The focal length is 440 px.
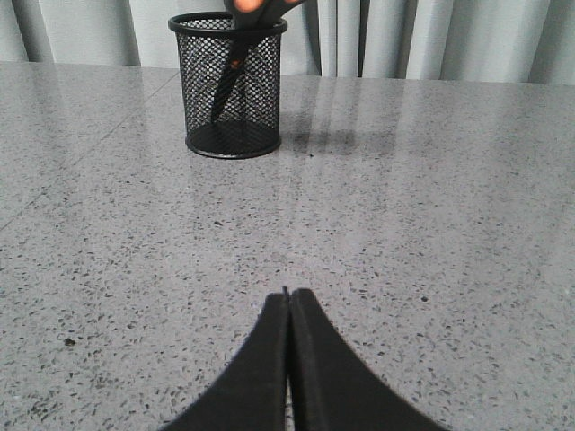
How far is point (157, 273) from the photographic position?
8.98 inches

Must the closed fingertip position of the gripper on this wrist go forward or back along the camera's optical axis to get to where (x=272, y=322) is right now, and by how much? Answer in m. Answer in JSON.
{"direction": "back", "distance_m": 0.023}

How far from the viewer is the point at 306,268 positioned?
235 millimetres

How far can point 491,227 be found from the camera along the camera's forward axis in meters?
0.27

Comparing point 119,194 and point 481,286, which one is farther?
point 119,194

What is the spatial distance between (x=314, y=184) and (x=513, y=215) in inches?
5.21

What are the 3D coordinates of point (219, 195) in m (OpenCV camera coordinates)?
(-0.049, -0.007, 0.301)

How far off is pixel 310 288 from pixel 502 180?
19.2 centimetres

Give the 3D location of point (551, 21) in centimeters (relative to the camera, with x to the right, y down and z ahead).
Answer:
(33.0, -23.4, 56.2)

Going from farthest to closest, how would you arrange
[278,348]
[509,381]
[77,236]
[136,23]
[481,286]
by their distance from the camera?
[136,23] > [77,236] > [481,286] > [509,381] > [278,348]

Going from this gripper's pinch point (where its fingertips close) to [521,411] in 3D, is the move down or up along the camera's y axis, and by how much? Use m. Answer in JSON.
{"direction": "down", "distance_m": 0.045}

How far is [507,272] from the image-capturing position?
237mm

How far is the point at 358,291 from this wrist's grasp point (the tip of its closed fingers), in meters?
0.11

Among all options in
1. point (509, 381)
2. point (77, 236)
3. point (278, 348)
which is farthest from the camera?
point (77, 236)

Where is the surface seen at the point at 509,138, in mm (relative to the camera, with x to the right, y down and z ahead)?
(198, -61, 402)

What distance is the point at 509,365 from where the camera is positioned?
18.4 cm

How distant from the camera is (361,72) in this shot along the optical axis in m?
0.60

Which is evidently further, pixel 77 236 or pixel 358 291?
pixel 77 236

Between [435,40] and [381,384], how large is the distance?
0.57 meters

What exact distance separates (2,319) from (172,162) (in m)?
0.17

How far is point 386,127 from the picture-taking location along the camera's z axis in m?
0.42

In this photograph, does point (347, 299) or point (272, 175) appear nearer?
point (347, 299)

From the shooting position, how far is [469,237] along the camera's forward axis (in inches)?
10.37

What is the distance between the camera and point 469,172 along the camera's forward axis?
33.9 centimetres

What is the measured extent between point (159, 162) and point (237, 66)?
0.313ft

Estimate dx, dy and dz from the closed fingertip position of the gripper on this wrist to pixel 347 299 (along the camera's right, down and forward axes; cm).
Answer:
(2.7, 1.4, 9.8)

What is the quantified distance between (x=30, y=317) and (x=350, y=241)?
0.17 m
